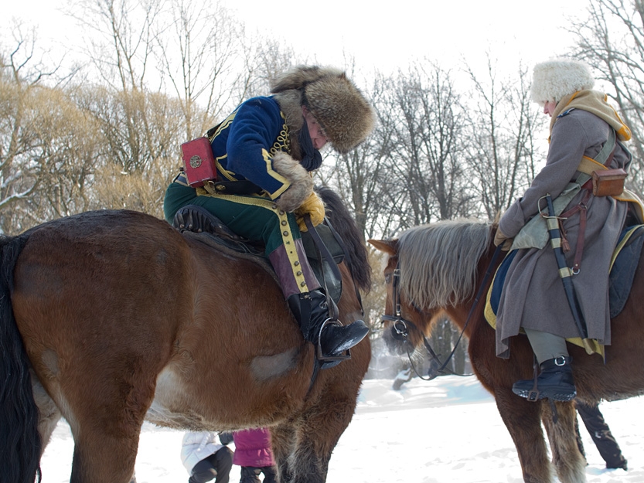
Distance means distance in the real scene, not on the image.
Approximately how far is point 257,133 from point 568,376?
2.16m

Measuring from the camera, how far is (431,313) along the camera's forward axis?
434cm

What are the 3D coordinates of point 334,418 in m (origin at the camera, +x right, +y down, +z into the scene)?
(0.07, 1.01, 3.23)

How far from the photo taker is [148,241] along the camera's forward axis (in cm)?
238

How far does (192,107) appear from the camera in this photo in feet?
61.9

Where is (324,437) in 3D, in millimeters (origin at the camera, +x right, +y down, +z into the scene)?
(13, 1105, 3190)

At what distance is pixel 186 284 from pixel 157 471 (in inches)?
187

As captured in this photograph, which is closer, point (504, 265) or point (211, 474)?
point (504, 265)

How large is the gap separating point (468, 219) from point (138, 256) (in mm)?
2697

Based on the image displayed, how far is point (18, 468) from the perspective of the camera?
2028mm

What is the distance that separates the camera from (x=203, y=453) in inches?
196

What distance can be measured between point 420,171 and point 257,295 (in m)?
23.1

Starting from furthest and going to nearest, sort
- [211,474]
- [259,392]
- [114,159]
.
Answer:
[114,159] → [211,474] → [259,392]

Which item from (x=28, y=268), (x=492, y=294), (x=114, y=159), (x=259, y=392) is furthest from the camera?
(x=114, y=159)

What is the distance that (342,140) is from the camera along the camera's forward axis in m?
3.29

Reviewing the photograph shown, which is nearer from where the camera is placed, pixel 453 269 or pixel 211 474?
pixel 453 269

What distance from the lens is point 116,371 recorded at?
83.9 inches

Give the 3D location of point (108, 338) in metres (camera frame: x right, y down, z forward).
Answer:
(-0.81, 0.37, 2.15)

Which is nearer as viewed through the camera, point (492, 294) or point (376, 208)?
point (492, 294)

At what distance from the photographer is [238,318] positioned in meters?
2.62

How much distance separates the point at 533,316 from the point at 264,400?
1600mm

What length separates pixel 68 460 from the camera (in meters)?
6.84

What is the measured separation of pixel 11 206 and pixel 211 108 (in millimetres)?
7437
